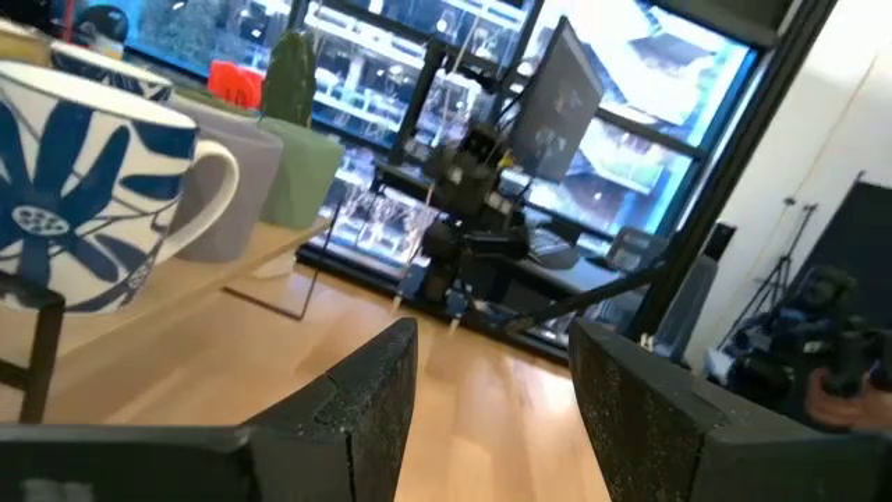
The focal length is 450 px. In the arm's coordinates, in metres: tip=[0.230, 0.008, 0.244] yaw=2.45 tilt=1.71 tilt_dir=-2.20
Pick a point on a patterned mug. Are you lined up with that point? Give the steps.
Patterned mug: pixel (84, 209)
Where the gripper would land if lowered straight down: below the image
Offset right in the image: about -0.169 m
Offset up in the image: about 0.096 m
Image right, in the arm's axes = (cos(yaw), sin(yaw)) = (cos(2.45), sin(2.45)) = (-0.770, 0.638)
Image up, in the arm's axes = (-sin(yaw), cos(yaw)) = (-0.638, -0.770)
Move = offset right * image right + offset up * image up = -0.169 * (-0.770, 0.638) + 0.096 * (-0.638, -0.770) = (0.069, -0.182) m
New position = tip + move = (0.230, 0.008) + (0.069, -0.182) = (0.299, -0.174) m
Length of the move = sqrt(0.069^2 + (-0.182)^2) = 0.195 m
Lined up (within 0.02 m)? 0.195 >= 0.02, so no
